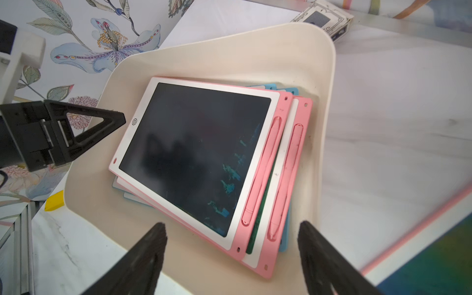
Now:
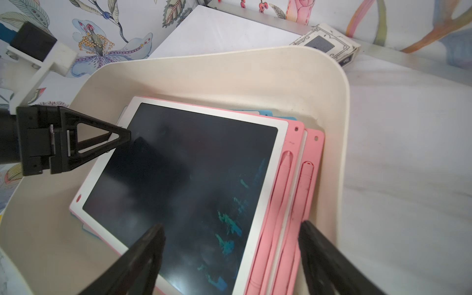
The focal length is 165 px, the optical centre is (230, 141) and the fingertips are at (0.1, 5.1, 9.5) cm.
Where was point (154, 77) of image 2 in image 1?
[168, 64]
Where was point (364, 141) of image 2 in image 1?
[356, 101]
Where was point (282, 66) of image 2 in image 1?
[283, 43]
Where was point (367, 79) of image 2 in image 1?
[360, 47]
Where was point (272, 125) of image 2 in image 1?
[267, 96]
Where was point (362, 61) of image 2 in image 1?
[357, 30]
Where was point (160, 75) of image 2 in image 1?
[173, 62]
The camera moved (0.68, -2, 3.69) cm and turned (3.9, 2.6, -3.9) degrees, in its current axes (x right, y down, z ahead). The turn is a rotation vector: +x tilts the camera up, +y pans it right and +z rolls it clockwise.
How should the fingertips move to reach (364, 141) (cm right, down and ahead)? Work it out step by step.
Match in image 1: (356, 101)
Lens distortion: small, but non-square pixels can throw off triangulation
Depth ≈ 17.0 cm
Right of the camera = (x − centre x) × depth ÷ focal length = (364 − 230) × 17.0 ÷ 165 = 13.8 cm
Down from the camera = (y − centre y) × depth ÷ focal length = (141 − 141) × 17.0 ÷ 165 = 0.0 cm
Offset = (right, down, depth) − fingertips = (13.8, 0.0, 17.0) − (0.1, 5.1, 9.5) = (13.7, -5.1, 7.5) cm
If I closed now, would that point be between the fingertips? no
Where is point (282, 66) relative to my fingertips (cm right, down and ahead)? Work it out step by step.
Match in image 1: (283, 43)
Lens distortion: small
Without the rotation = (283, 43) rotated by (-3.9, -2.6, 3.9) degrees = (279, 62)
Parallax in y = 62 − 66 = -4 px, too small to triangulate
Depth ≈ 16.4 cm
Right of the camera ≈ 5.1 cm
Down from the camera ≈ -6.9 cm
Offset = (right, down, depth) − fingertips = (5.1, -6.9, 16.4) − (0.1, 5.1, 9.5) = (5.0, -12.0, 6.9) cm
If I closed now, would that point be between the fingertips? no
